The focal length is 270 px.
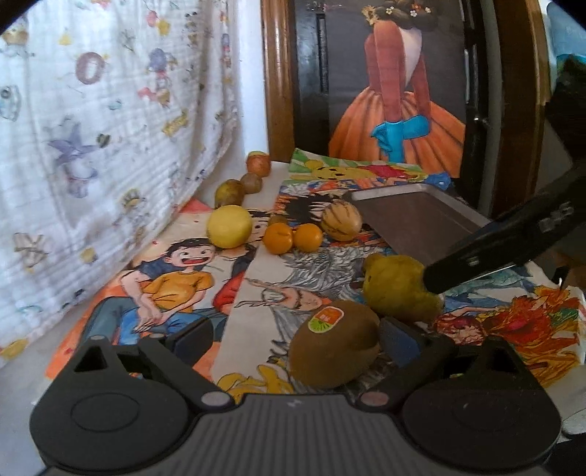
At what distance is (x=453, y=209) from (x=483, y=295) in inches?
9.22

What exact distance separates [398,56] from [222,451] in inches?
43.79

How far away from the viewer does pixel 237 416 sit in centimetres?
5.2

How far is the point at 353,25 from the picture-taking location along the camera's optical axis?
69.3 cm

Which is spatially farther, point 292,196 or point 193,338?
point 292,196

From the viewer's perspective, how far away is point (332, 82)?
809 mm

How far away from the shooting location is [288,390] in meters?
0.160

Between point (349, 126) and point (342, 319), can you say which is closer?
point (342, 319)

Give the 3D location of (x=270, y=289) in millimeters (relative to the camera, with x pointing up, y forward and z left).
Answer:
(-34, 254, 24)

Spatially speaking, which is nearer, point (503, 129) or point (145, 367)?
point (145, 367)

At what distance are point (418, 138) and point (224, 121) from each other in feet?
2.525

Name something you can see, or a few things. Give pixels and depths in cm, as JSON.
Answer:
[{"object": "yellow-green pear", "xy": [397, 289], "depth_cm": 19.1}, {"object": "lemon", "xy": [229, 226], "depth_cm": 31.5}, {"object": "striped melon", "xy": [341, 220], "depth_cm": 32.0}, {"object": "metal tray", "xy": [414, 215], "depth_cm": 40.6}, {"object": "kiwi", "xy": [335, 346], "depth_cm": 14.4}, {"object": "white printed cloth", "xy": [91, 128], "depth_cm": 17.3}]

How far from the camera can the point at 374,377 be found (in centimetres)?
15.9

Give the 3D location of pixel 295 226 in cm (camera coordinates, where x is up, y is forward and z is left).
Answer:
(4.0, 38.9, 0.0)

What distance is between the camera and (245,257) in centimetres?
31.8

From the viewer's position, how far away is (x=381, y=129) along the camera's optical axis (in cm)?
89.8

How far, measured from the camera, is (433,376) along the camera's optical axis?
6.9 cm

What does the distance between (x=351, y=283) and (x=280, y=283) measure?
0.231ft
